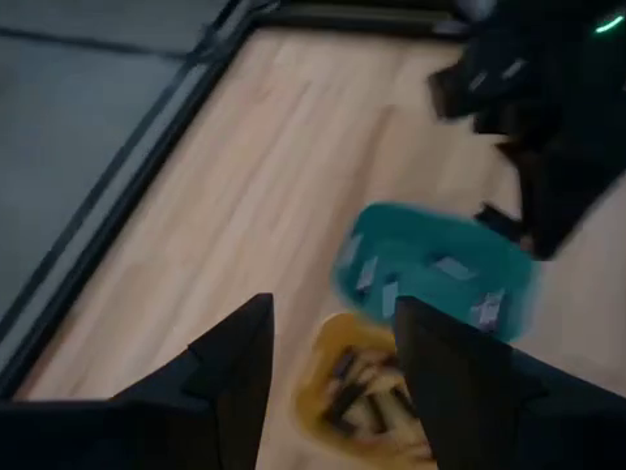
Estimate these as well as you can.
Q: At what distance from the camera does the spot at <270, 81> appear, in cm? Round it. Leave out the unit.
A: 59
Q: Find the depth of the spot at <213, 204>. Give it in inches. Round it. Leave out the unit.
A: 20
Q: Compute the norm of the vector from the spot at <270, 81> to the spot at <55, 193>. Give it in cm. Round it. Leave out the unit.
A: 150
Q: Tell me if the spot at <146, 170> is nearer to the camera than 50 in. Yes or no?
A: yes
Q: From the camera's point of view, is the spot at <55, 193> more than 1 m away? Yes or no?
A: yes
